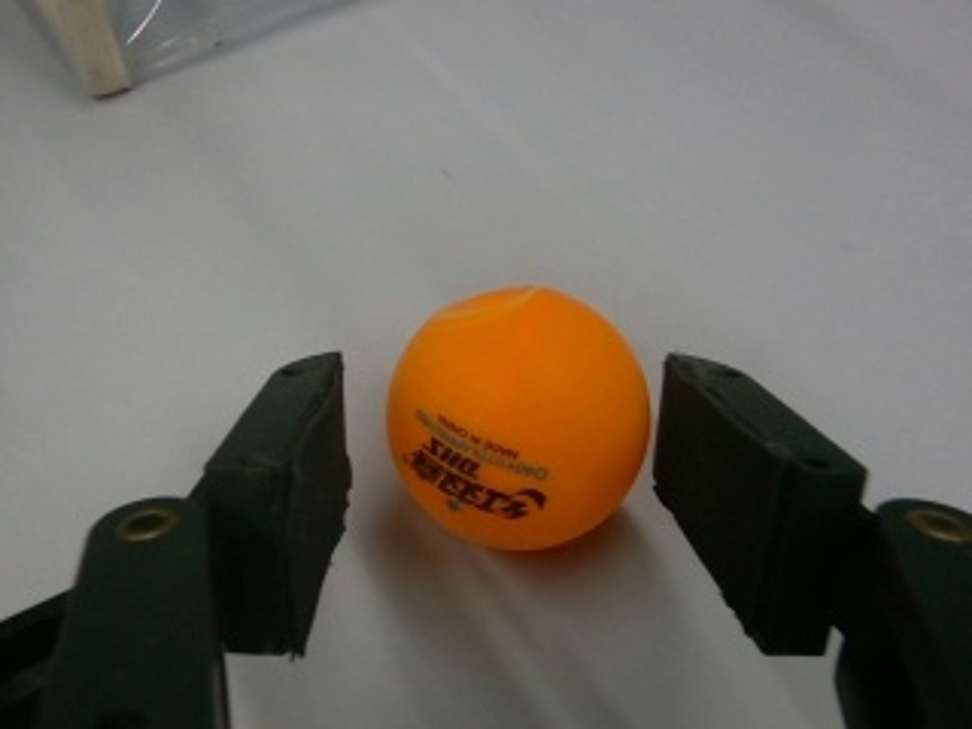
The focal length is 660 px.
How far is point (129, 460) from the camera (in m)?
0.121
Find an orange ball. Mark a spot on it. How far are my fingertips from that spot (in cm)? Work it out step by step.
Where the fingertips would meet: at (500, 402), depth ~ 11.2 cm
Orange ball: at (517, 402), depth ~ 7.5 cm
Forward = object depth - fingertip depth = 7.5 - 11.2 = -3.7 cm
Right of the fingertips ~ -0.1 cm
Down from the fingertips ~ -0.2 cm
Straight-line distance = sqrt(forward**2 + right**2 + down**2) = sqrt((-3.7)**2 + (-0.1)**2 + (-0.2)**2) = 3.7 cm
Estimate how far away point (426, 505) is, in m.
0.082
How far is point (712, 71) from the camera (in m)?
0.172
